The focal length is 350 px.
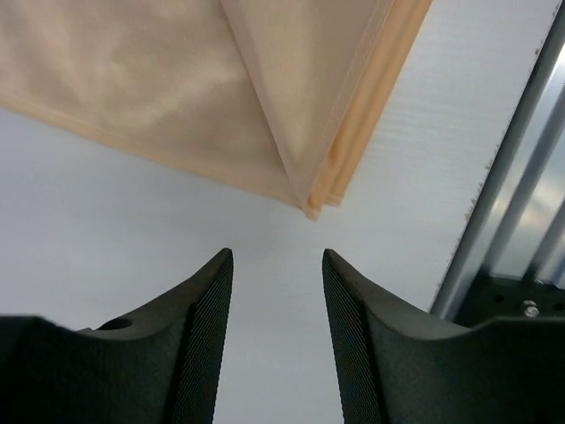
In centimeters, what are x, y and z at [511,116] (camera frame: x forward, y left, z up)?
(18.4, -12.2, 5.1)

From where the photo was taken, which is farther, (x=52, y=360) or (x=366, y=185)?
(x=366, y=185)

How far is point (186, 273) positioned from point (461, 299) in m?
0.19

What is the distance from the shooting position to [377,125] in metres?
0.19

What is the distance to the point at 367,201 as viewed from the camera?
0.21 metres

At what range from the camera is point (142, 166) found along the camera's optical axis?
21.1cm

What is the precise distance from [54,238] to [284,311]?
16.8 centimetres

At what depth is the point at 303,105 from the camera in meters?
0.19

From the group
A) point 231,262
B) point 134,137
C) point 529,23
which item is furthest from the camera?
point 134,137

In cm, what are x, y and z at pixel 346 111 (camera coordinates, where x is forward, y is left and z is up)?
(18.7, -3.4, 5.4)

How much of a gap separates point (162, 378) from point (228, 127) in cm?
15.4

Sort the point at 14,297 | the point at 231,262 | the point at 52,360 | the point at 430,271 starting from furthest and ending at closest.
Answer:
the point at 14,297 → the point at 430,271 → the point at 231,262 → the point at 52,360

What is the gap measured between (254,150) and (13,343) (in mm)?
175

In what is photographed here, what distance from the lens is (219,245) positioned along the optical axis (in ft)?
0.77

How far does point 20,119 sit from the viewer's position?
0.20 meters

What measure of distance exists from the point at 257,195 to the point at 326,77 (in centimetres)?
7.8

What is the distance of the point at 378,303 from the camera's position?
89 mm

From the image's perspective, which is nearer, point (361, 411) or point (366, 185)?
point (361, 411)

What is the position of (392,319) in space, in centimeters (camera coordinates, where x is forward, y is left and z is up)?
(7.8, -2.5, -2.4)

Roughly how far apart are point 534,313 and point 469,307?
0.141ft

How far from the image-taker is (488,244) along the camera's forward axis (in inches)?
8.61

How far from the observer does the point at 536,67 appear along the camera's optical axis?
17.3 centimetres

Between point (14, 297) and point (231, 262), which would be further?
point (14, 297)
